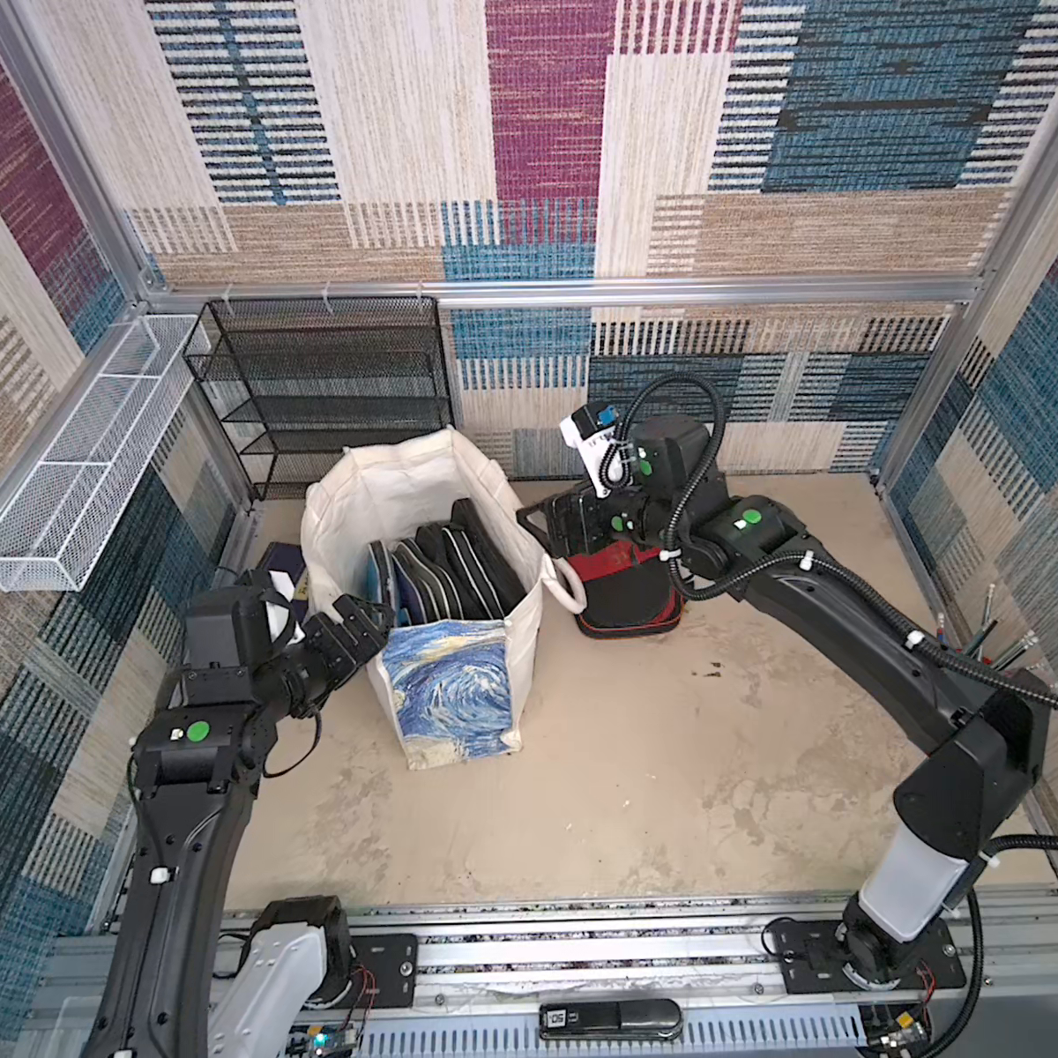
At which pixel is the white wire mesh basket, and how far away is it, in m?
(61, 521), 0.725 m
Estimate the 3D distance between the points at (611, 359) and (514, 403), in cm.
18.0
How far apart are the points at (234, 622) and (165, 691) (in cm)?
7.9
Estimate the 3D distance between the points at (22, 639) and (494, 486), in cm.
55.2
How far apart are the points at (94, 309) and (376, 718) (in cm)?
64.3
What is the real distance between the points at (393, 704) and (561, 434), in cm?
36.7
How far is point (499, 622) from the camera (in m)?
0.706
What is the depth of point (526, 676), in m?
0.824
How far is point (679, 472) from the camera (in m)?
0.578
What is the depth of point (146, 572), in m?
0.966
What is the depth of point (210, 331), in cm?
93.9
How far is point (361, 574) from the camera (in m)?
0.973
